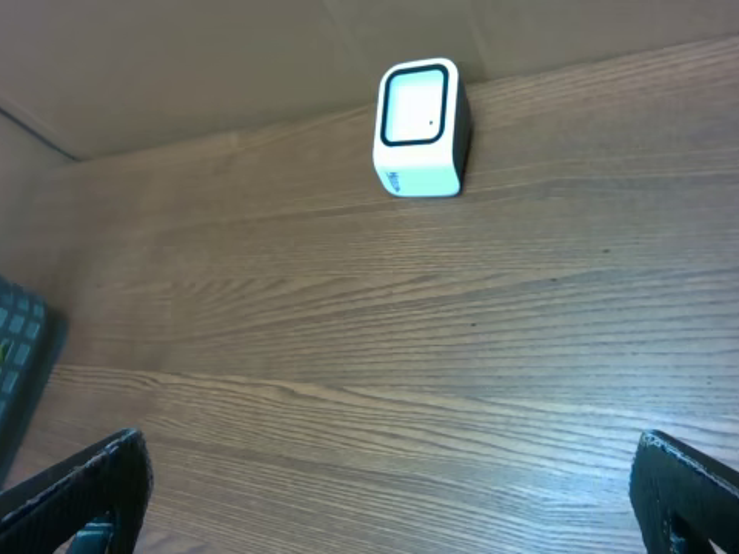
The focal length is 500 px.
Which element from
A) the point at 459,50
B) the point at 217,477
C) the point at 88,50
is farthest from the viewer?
the point at 88,50

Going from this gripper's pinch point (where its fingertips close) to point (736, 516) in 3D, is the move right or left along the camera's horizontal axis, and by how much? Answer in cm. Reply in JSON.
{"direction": "right", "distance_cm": 4.6}

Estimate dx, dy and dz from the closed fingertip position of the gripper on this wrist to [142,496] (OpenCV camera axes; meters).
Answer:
(-0.046, 0.007, 0.000)

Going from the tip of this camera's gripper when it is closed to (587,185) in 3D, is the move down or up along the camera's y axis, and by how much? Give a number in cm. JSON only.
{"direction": "up", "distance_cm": 12.3}

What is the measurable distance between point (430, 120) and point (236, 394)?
356 millimetres

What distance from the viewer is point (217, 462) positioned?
52.3cm

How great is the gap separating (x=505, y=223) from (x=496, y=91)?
182mm

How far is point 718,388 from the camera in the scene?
35.6cm

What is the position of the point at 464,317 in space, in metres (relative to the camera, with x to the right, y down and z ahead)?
(0.090, 0.039, 0.470)

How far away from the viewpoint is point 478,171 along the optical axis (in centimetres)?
53.6

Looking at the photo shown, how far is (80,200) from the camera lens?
0.886 metres

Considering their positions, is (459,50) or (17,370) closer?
(459,50)

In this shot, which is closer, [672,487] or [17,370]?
[672,487]

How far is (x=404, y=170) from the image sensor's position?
1.697 feet

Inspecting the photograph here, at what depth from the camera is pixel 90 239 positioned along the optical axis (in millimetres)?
815

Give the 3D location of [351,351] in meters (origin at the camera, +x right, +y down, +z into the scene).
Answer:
(-0.017, 0.076, 0.509)

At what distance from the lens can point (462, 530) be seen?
39.2 cm

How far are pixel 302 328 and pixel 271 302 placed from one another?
0.199 ft

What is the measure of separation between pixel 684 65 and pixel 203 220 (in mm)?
605

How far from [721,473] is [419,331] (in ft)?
1.357

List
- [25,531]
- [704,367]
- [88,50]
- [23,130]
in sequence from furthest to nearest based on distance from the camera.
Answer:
[23,130]
[88,50]
[704,367]
[25,531]

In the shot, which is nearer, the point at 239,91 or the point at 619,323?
the point at 619,323

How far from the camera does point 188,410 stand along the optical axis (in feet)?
1.868

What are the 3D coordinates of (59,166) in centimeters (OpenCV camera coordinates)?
(-59.9, -21.3, 98.0)

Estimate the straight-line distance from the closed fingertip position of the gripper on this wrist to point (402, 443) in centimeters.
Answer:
36.8

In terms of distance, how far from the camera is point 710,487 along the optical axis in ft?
0.231

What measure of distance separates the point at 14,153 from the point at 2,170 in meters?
0.042
